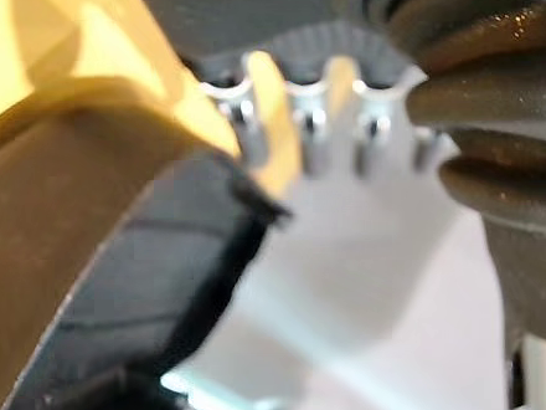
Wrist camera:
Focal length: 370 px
I need to know if the point at x=331, y=3 is closer than 40 mm to the camera. No.
depth from camera for the point at x=186, y=239
A rough figure will do. 255 mm.
Is the point at x=104, y=15 in front of the point at x=124, y=334, as seen from the camera? Yes.
Could you estimate how far the point at x=25, y=47 is from the camera? A rough figure will do. 111 mm.
Of the point at x=58, y=34 and the point at x=66, y=374, which sits deeper in the scene? The point at x=66, y=374.
